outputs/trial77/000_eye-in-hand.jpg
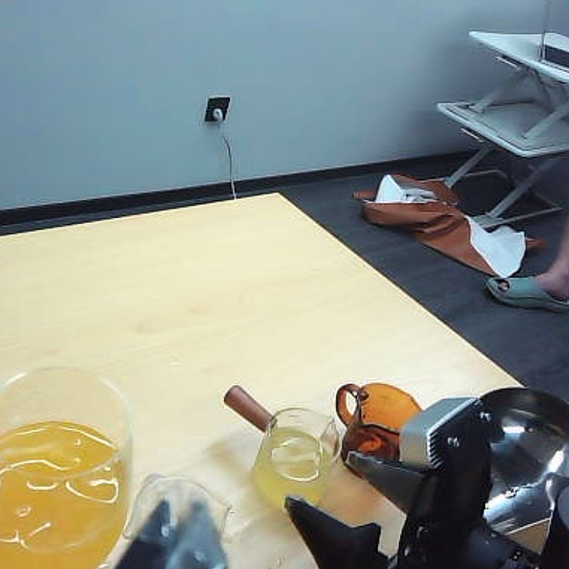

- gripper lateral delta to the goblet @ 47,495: 8 centimeters to the left
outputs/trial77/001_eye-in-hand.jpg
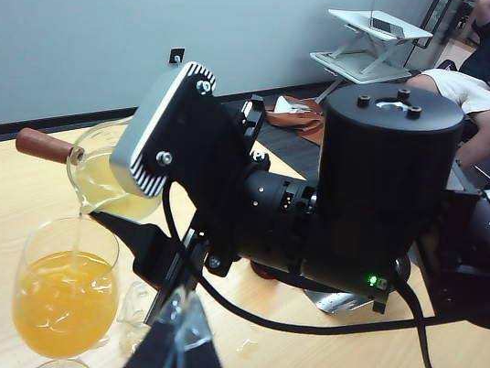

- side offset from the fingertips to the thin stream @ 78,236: 10 centimeters to the left
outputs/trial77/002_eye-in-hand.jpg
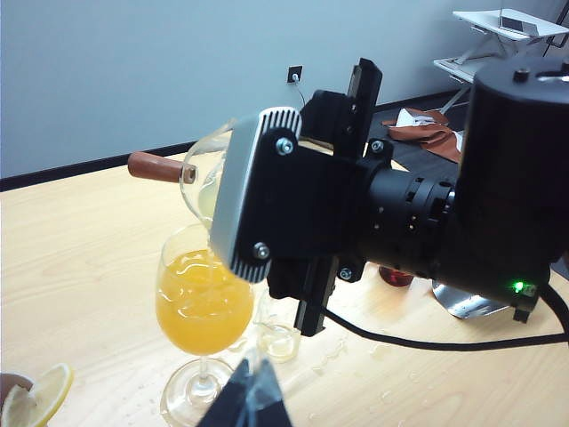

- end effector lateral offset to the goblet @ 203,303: 6 centimeters to the left
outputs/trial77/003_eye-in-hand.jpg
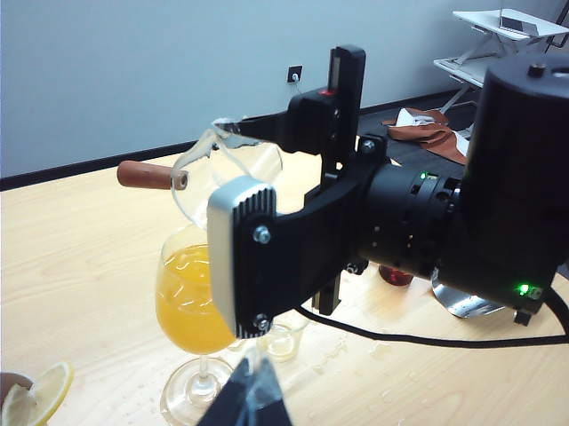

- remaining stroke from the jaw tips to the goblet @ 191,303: 15 centimeters
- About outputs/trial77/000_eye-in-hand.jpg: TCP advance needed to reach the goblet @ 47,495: 14 centimeters
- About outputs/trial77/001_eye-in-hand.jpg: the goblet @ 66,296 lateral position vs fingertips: 10 centimeters to the left
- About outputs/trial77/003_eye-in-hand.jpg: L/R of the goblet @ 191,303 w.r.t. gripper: left
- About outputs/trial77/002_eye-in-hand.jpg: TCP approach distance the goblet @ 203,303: 16 centimeters
